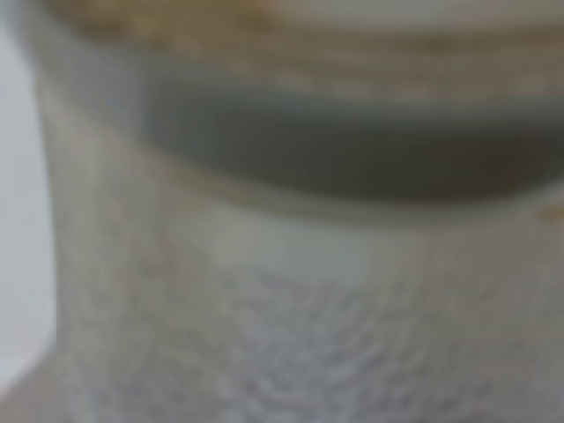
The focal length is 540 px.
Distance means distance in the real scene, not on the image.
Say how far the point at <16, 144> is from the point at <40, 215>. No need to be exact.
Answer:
I get 6 cm.
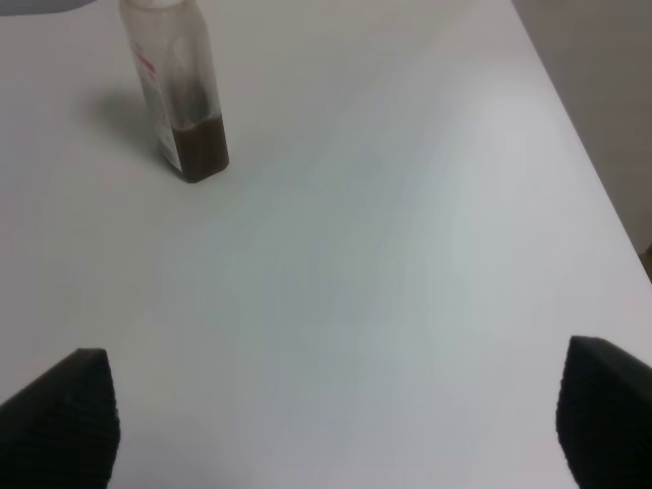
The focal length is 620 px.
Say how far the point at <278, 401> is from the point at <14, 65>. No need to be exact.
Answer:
I get 39 cm.
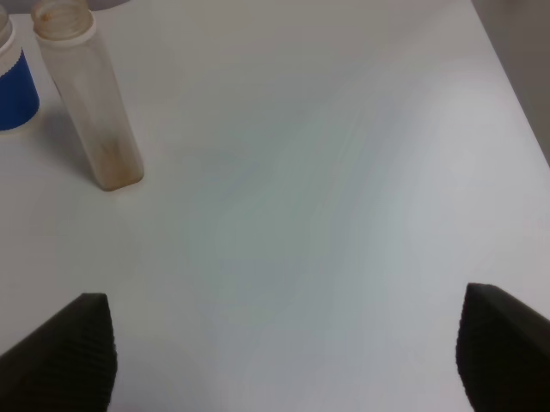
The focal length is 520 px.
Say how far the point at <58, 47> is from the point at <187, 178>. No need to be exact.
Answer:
I get 15 cm.
